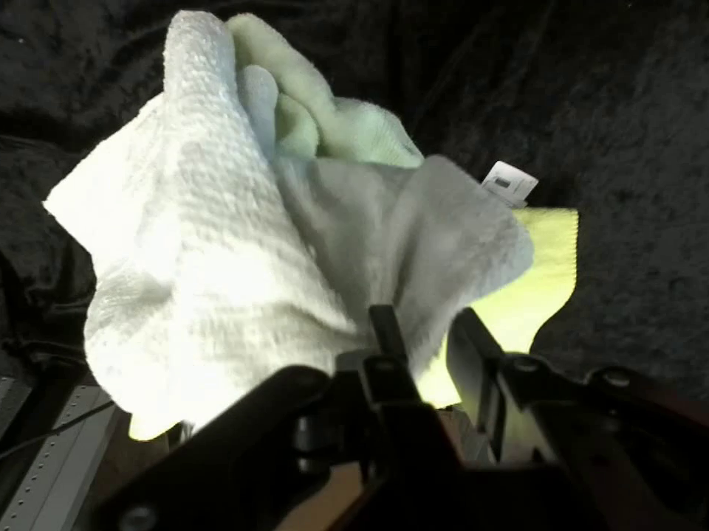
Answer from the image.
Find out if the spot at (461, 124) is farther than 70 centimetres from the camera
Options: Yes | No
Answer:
No
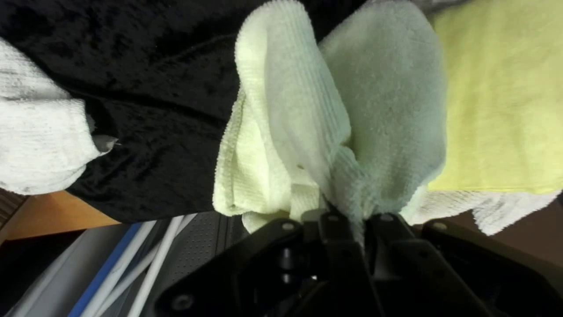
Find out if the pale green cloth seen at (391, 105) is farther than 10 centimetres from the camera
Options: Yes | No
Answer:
Yes
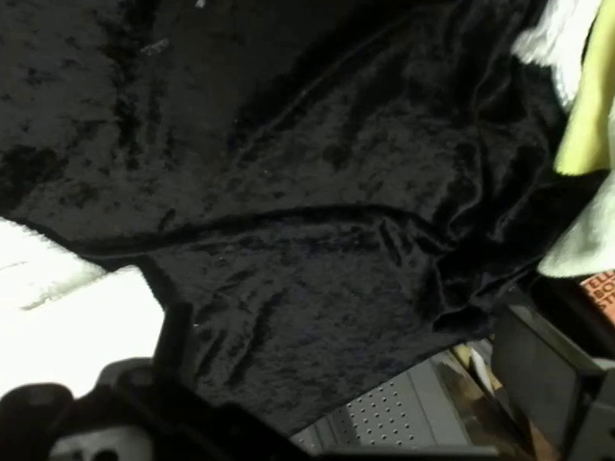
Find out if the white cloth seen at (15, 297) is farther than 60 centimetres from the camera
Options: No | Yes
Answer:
No
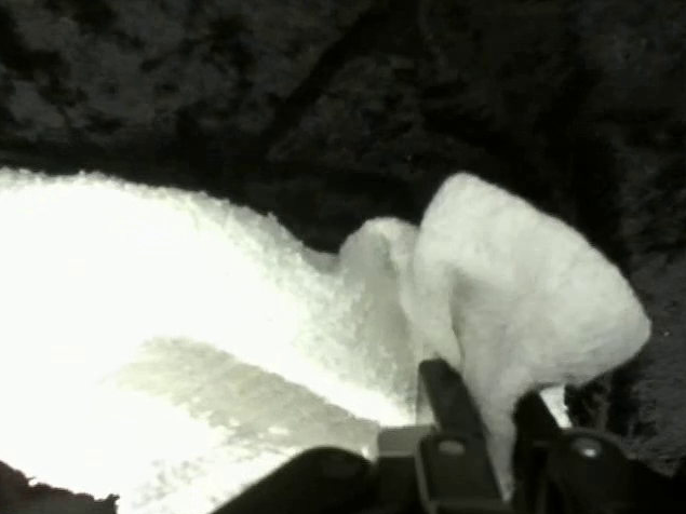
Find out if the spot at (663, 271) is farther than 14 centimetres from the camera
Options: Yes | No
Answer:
Yes
